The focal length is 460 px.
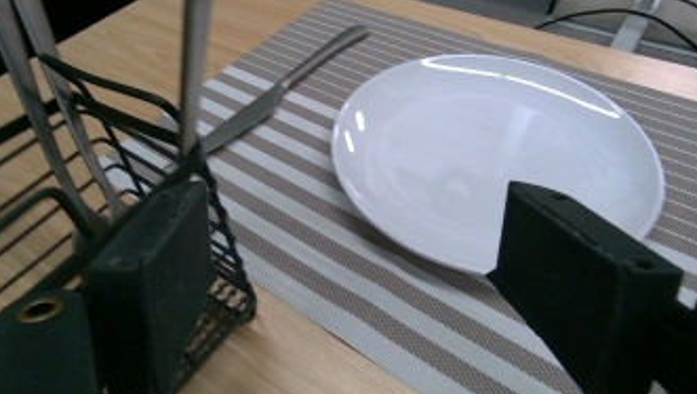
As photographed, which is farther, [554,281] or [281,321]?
[281,321]

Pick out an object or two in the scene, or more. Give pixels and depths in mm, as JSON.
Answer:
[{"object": "white plate", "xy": [502, 144], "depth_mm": 322}, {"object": "striped placemat", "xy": [417, 323], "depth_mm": 242}, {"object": "knife", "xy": [274, 102], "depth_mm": 355}]

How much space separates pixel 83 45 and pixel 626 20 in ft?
5.420

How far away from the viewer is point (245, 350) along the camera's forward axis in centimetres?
23.3

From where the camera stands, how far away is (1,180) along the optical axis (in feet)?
1.022

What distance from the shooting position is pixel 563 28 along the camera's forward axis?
1575 millimetres

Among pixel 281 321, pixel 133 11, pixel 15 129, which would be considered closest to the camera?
pixel 15 129

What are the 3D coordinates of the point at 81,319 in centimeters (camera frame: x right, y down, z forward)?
(-3.5, 1.6, 5.8)

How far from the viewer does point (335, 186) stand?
303 millimetres

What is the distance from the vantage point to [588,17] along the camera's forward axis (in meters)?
1.610

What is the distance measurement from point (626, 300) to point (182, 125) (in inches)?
4.59

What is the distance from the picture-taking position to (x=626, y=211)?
0.274 metres

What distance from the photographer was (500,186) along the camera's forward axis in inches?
11.70

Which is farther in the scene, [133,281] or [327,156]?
[327,156]

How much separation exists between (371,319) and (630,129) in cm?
21.4

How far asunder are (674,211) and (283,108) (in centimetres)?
26.8

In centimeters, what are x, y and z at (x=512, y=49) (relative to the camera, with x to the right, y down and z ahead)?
(14.2, -12.8, 40.4)

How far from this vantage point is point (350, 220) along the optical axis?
0.935 ft
